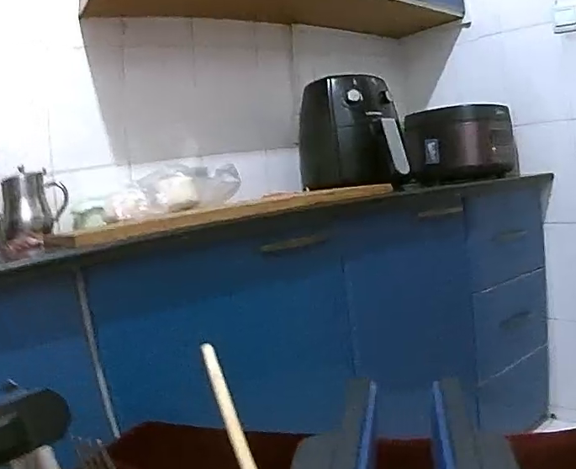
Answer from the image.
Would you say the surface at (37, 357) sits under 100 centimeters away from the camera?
Yep.
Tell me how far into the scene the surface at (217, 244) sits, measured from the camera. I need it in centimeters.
79.9 centimeters.
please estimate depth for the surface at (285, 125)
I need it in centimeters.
147.1 centimeters.
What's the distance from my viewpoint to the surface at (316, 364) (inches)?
35.8 inches.
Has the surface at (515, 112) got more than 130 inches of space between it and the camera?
Nope.
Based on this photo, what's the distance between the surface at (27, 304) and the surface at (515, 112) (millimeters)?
1358 millimeters.
